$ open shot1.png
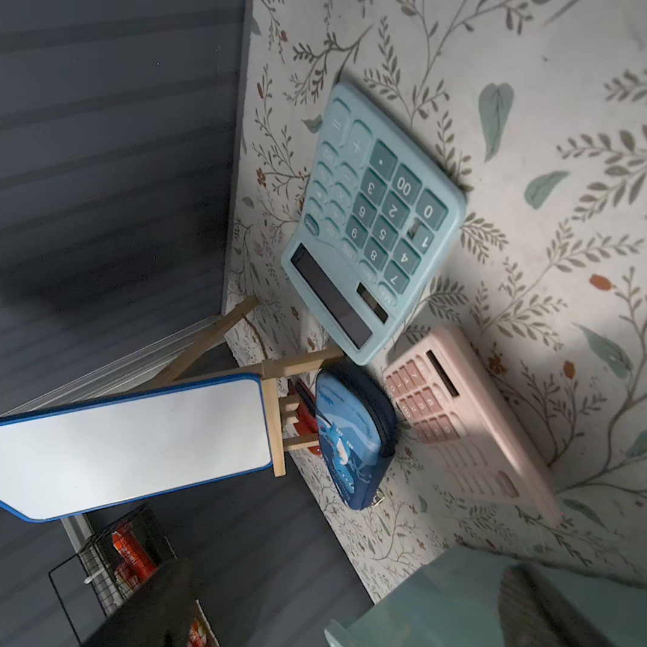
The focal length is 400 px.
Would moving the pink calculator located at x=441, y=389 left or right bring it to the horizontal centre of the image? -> left
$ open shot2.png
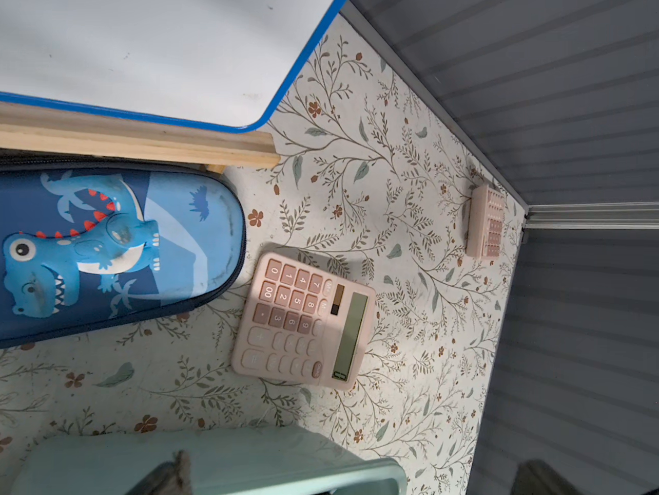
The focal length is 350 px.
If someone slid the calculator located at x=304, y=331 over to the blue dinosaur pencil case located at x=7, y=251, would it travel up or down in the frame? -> up
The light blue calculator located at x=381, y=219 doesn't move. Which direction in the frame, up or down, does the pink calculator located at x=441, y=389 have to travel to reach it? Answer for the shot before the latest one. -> up
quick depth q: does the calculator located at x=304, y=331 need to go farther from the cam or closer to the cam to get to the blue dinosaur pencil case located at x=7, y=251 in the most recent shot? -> closer
